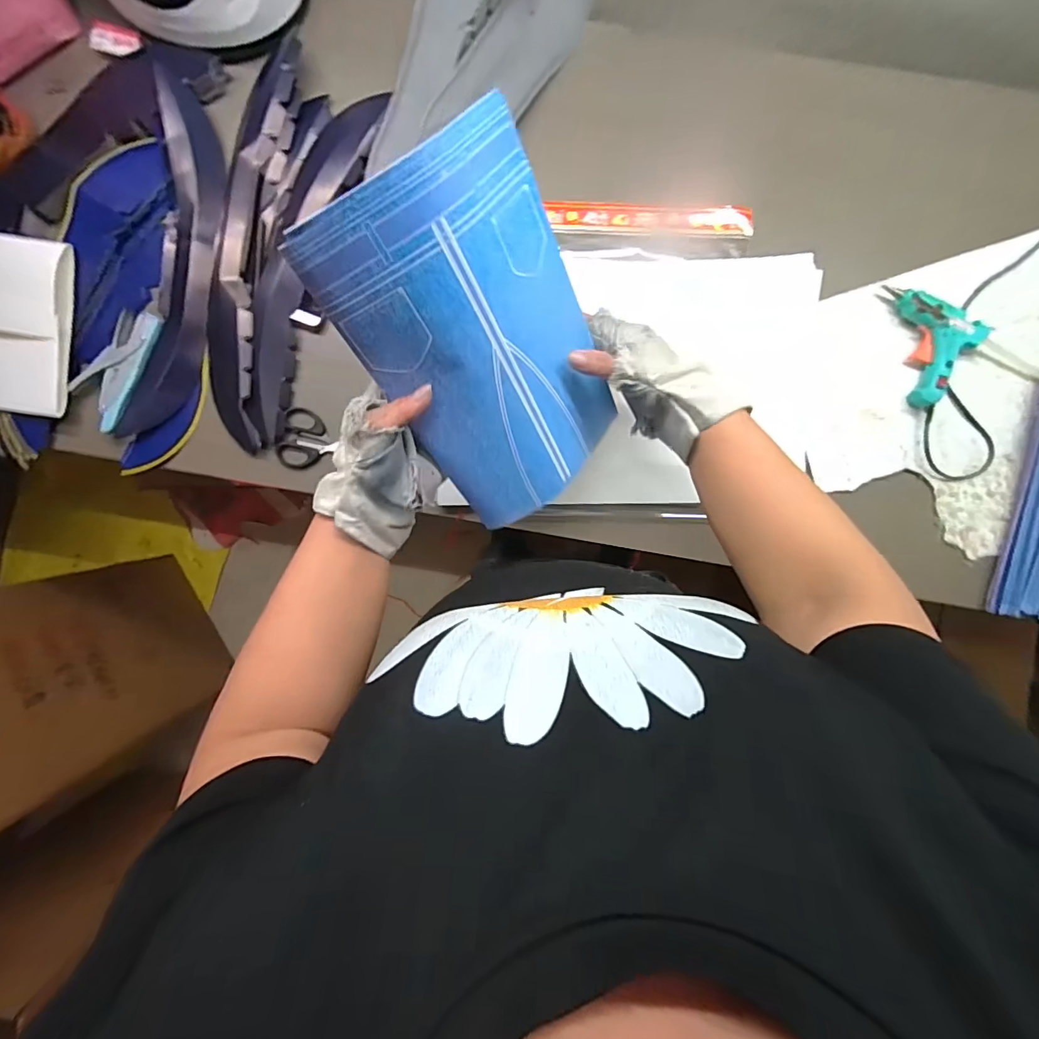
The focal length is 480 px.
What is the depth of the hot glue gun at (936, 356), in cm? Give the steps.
Opposite edges: (922, 290), (922, 410)
Actual span ≈ 13.7 cm
Span in pixels = 410 - 290 = 120 px
Depth = focal length · actual span / span in pixels = 480 · 13.7 / 120 = 54.8 cm
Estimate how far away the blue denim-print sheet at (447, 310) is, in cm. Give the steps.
Opposite edges: (364, 180), (569, 485)
Actual span ≈ 29.8 cm
Span in pixels = √((569 - 364)² + (485 - 180)²) = 367 px
Depth = focal length · actual span / span in pixels = 480 · 29.8 / 367 = 39.0 cm
